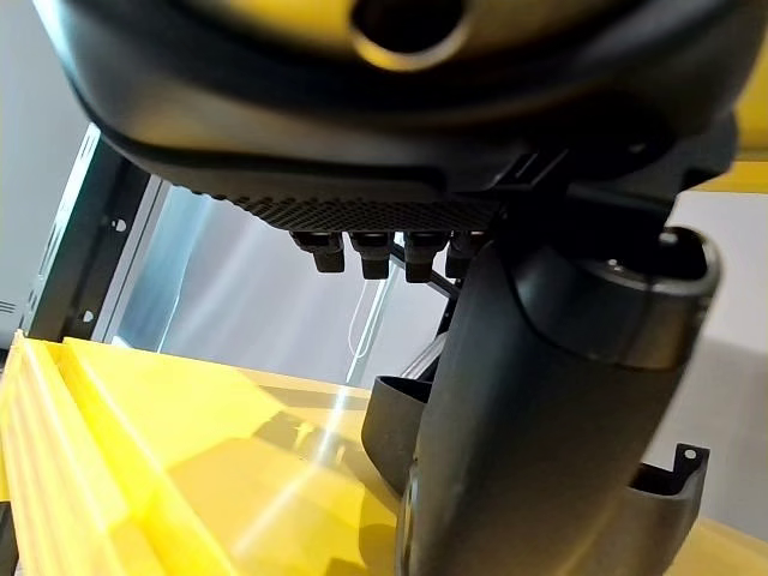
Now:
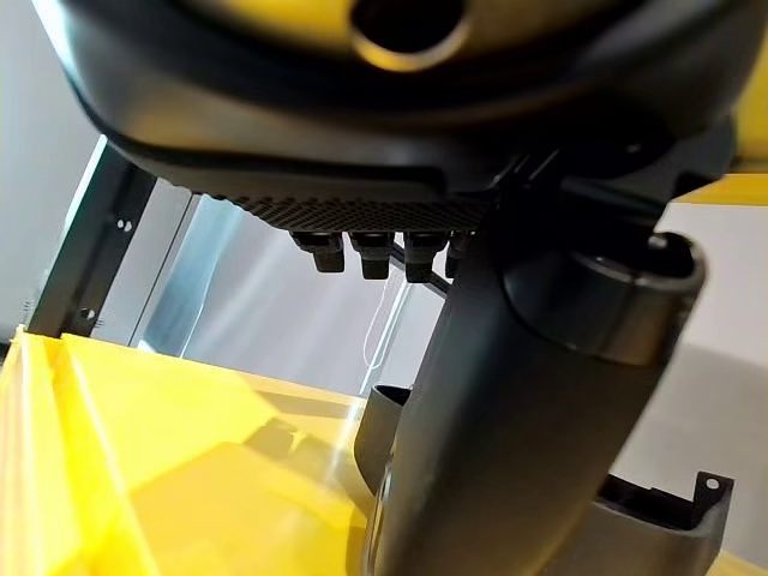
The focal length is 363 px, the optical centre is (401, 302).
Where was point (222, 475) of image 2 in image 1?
[249, 464]
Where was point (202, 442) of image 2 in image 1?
[222, 434]
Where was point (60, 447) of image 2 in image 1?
[98, 445]
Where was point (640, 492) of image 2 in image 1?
hidden
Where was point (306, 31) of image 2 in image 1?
on the gripper
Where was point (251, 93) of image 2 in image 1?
on the gripper
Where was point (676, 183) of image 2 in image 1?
on the gripper
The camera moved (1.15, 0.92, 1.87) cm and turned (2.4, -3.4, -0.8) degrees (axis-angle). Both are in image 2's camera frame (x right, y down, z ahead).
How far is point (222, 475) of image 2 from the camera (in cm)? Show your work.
Match in image 1: (249, 464)
Lens distortion: small
Without the rotation = (249, 464) rotated by (-2.4, 3.4, 0.8) degrees = (269, 477)
Shift in x = 269 - 222 = 47 px
Pixels from centre = 269 - 401 = -132 px
Depth = (focal length * move right - pixels from centre * move ahead) / shift = (363 * 1.15 - (-132) * 1.87) / 47 = (417.45 - (-246.84)) / 47 = 664.29 / 47 = 14.1 cm
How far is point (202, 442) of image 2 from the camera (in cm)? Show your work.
Match in image 1: (222, 434)
Lens distortion: small
Without the rotation = (222, 434) rotated by (-2.4, 3.4, 0.8) degrees = (244, 445)
Shift in x = 244 - 202 = 42 px
Pixels from centre = 244 - 401 = -157 px
Depth = (focal length * move right - pixels from centre * move ahead) / shift = (363 * 1.15 - (-157) * 1.87) / 42 = (417.45 - (-293.59)) / 42 = 711.04 / 42 = 16.9 cm
